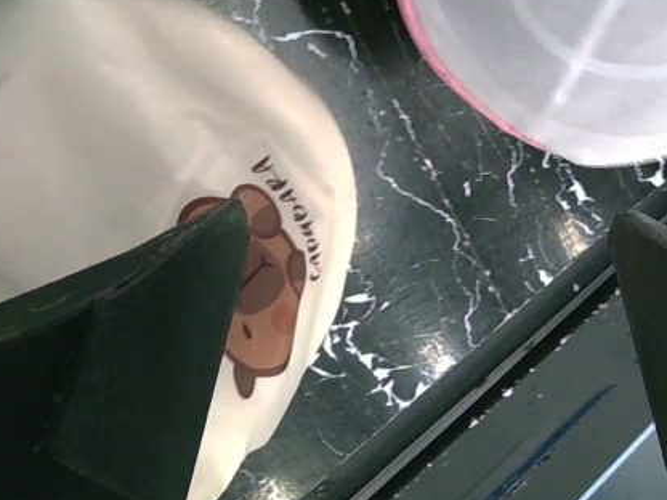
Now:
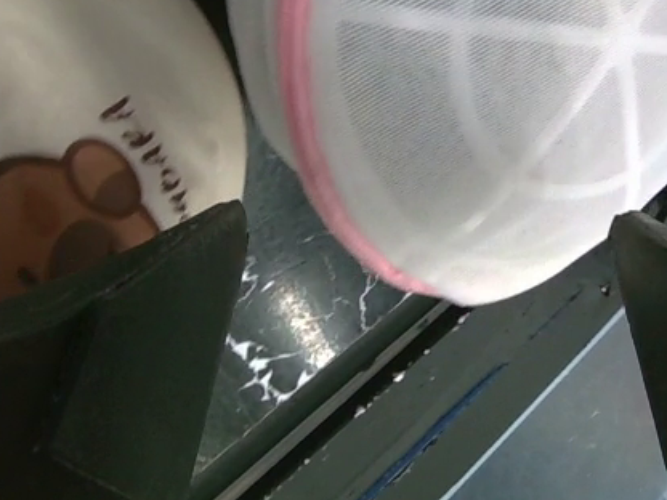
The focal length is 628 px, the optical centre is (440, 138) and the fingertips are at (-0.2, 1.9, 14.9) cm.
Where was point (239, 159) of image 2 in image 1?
[351, 201]
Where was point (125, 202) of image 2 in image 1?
[271, 227]
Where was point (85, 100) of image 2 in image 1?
[242, 158]
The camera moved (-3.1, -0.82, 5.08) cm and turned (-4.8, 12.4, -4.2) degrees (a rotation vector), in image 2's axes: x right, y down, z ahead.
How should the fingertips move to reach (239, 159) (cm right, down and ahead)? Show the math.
In image 1: (351, 201)
Lens distortion: small
Corrected for the turn = (351, 201) rotated by (4.8, -12.4, 4.2) degrees = (204, 138)
Parallax in x = 204 − 239 = -35 px
Pixels from centre = 204 − 440 = -236 px
Depth = (focal length × move right − pixels from centre × move ahead) / parallax = (628 × (-3.1) − (-236) × 5.08) / (-35) = (-1946.8 − (-1198.88)) / (-35) = -747.92 / (-35) = 21.4 cm
Right of the camera = (x − centre x) × depth / focal length = (239 − 440) × 21.4 / 628 = -6.8 cm
Down from the camera = (y − centre y) × depth / focal length = (159 − 138) × 21.4 / 628 = 0.7 cm
Offset = (right, down, depth) − fingertips = (-6.8, 0.7, 21.4) − (-0.2, 1.9, 14.9) = (-6.6, -1.2, 6.5) cm
If I closed now, would that point be between the fingertips? no
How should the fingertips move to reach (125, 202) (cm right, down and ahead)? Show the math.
In image 1: (271, 227)
Lens distortion: small
Corrected for the turn = (271, 227) rotated by (4.8, -12.4, 4.2) degrees = (111, 160)
Parallax in y = 160 − 202 = -42 px
Pixels from centre = 160 − 138 = 22 px
Depth = (focal length × move down − pixels from centre × move ahead) / parallax = (628 × (-0.82) − 22 × 5.08) / (-42) = (-514.96 − 111.76) / (-42) = -626.72 / (-42) = 14.9 cm
Right of the camera = (x − centre x) × depth / focal length = (125 − 440) × 14.9 / 628 = -7.5 cm
Down from the camera = (y − centre y) × depth / focal length = (202 − 138) × 14.9 / 628 = 1.5 cm
Offset = (right, down, depth) − fingertips = (-7.5, 1.5, 14.9) − (-0.2, 1.9, 14.9) = (-7.3, -0.4, 0.0) cm
If I closed now, would that point be between the fingertips? no
